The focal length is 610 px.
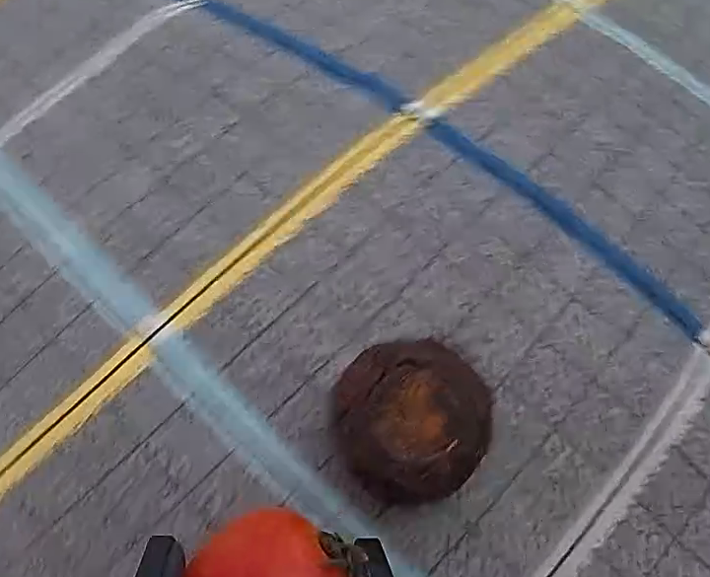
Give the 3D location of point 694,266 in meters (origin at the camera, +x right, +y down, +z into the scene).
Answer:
(0.101, -0.010, 0.160)

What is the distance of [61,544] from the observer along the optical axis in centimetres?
12.0

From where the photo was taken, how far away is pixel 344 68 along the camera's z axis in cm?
19.5

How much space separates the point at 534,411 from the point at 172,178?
4.68 inches

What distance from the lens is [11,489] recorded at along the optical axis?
0.13 m

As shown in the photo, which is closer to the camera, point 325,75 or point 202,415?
point 202,415

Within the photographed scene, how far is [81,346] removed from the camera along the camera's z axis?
14.5cm

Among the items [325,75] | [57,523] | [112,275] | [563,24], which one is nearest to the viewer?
[57,523]

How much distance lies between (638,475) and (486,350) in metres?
0.05

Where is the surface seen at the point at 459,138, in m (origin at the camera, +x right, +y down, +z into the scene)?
(0.032, -0.046, 0.179)

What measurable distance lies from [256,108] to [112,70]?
2.43 inches

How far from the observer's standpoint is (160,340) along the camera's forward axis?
0.15 meters

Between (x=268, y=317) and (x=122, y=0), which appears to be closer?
(x=268, y=317)

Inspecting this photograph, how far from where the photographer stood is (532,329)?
148 millimetres

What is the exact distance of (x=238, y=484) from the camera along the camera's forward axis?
0.13 metres

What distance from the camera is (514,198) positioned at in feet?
0.55

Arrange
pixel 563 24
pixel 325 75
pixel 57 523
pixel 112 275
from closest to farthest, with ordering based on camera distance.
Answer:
pixel 57 523 → pixel 112 275 → pixel 325 75 → pixel 563 24

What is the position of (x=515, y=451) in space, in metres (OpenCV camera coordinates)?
(0.038, 0.036, 0.133)

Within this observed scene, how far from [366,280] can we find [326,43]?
97mm

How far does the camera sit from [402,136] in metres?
0.18

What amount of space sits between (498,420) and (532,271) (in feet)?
0.14

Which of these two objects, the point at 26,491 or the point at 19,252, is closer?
the point at 26,491

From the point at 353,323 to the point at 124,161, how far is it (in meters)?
0.09
